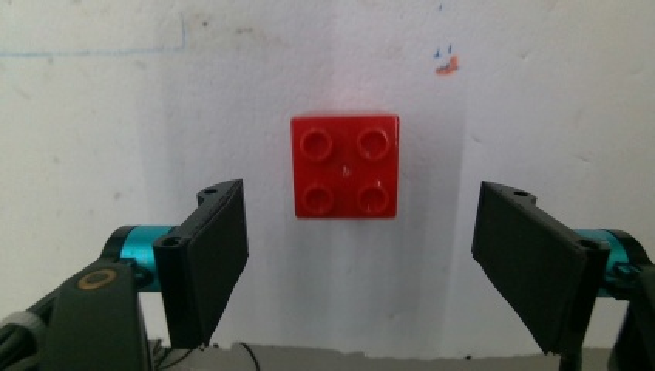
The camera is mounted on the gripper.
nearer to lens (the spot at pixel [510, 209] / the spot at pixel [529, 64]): spot at pixel [510, 209]
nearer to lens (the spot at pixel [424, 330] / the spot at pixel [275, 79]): spot at pixel [275, 79]
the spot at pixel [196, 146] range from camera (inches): 5.4
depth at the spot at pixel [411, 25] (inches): 4.8
